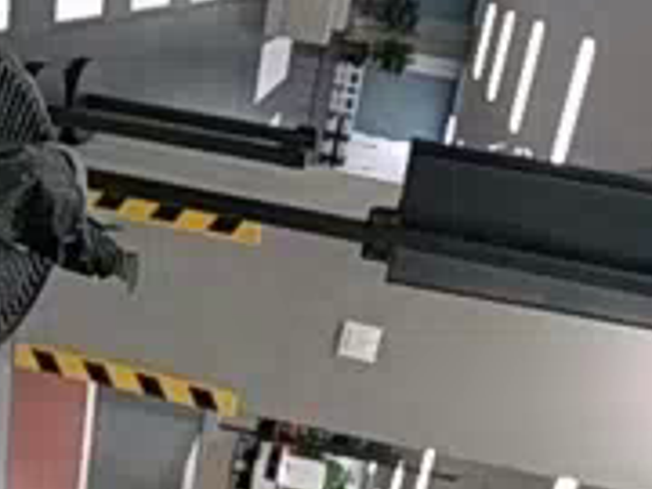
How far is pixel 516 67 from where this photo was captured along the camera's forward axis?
7.74 metres

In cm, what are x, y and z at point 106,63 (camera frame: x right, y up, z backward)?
(-81.7, 67.6, -286.1)

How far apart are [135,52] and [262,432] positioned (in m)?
4.85

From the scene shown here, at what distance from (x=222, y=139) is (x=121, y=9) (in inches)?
35.21

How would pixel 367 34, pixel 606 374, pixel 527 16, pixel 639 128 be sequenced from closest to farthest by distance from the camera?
pixel 606 374
pixel 639 128
pixel 527 16
pixel 367 34

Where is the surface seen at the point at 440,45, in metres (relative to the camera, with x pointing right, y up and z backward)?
(1.342, 2.365, -9.178)

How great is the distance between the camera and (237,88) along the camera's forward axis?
543.4 centimetres

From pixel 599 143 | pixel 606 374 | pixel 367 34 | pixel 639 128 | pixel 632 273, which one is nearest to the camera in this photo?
pixel 632 273

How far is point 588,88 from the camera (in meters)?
5.79

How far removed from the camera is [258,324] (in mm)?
2482

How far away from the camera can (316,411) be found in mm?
2548

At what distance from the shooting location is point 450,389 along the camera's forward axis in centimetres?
246.7

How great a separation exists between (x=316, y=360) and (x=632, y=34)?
12.004ft

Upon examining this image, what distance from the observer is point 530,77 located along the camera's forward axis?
7090mm

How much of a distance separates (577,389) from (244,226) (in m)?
1.12

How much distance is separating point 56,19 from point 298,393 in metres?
1.40

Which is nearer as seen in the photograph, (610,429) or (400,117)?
(610,429)

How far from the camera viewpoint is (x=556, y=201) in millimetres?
1653

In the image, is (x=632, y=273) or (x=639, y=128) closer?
(x=632, y=273)

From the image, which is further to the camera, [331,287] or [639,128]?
[639,128]

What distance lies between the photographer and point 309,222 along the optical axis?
1.64 metres

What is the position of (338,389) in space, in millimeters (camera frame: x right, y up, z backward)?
(38, -455, -2515)

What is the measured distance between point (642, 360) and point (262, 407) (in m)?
1.18
